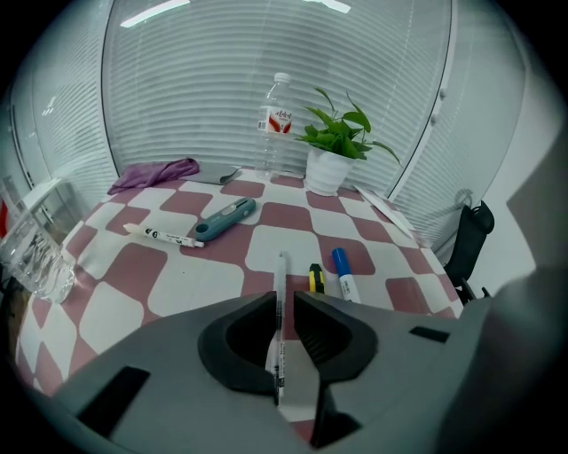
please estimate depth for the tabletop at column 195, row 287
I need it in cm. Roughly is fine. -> 11 cm
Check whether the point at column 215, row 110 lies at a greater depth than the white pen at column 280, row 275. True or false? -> true
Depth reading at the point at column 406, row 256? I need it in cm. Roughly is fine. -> 20 cm
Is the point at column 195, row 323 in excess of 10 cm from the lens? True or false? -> false
